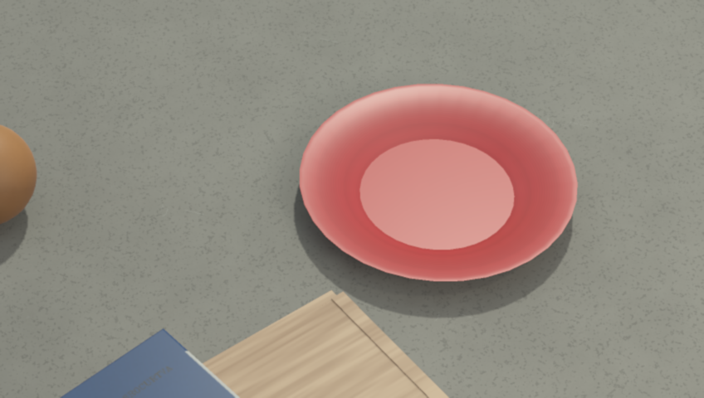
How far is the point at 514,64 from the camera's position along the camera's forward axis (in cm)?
97.5

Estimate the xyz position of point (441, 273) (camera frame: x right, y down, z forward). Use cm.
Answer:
(4.7, 3.9, 83.5)

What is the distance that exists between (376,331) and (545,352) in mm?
252

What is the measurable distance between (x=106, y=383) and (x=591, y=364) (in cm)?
41.8

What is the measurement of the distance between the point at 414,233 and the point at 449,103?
3.86 inches

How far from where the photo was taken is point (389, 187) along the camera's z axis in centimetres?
89.4

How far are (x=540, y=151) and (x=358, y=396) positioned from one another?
366mm

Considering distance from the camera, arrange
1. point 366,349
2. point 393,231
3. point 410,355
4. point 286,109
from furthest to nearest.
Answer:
point 286,109
point 393,231
point 410,355
point 366,349

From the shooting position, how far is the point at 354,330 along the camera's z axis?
58.7cm

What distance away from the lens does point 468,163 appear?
2.981 feet

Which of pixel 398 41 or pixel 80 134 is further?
pixel 398 41

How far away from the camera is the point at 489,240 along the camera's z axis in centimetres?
86.6

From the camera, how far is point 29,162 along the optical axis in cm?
85.4

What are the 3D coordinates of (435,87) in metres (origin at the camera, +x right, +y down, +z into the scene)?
(0.049, -0.065, 0.934)

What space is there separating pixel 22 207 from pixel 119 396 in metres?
0.44

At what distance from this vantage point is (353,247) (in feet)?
2.78

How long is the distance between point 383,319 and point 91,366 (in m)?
0.15

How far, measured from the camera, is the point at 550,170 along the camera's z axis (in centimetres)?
89.2

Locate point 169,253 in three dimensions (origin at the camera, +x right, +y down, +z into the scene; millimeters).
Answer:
(-99, 29, 863)

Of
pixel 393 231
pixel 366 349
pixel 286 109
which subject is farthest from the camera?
pixel 286 109

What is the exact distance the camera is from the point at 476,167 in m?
0.91

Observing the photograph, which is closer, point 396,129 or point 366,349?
point 366,349
